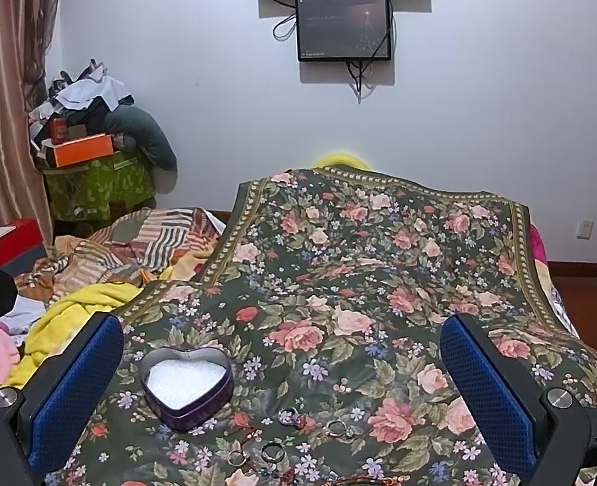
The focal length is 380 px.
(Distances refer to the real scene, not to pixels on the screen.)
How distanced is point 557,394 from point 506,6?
5.543 ft

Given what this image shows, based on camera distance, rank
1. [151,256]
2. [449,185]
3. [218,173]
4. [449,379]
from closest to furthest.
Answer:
1. [449,379]
2. [151,256]
3. [449,185]
4. [218,173]

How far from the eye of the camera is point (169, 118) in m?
1.764

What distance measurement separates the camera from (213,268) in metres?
0.729

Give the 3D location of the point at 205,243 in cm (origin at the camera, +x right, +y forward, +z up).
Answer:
(-29.9, 118.8, -0.3)

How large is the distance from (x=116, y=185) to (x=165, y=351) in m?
1.450

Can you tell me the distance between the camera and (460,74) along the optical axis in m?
1.349

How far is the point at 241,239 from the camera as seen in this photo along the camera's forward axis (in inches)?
31.05

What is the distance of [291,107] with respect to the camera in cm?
160.3

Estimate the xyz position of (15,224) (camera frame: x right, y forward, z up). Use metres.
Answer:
(-1.012, 1.077, 0.046)

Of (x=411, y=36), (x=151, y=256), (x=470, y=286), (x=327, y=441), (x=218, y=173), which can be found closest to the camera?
(x=327, y=441)

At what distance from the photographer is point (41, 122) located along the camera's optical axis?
60.91 inches

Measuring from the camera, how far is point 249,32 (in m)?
1.494

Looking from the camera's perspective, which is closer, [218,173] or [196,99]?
[196,99]

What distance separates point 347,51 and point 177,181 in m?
1.098

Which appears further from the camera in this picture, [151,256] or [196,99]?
[196,99]

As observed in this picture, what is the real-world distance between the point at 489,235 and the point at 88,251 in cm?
108.6

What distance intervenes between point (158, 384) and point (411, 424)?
0.836ft

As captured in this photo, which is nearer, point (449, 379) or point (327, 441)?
point (327, 441)

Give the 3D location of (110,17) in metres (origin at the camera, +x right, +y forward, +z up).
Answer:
(-1.020, 1.600, 1.217)

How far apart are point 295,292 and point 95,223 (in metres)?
1.464

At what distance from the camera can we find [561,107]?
1269 mm

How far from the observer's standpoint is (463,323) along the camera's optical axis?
10.4 cm
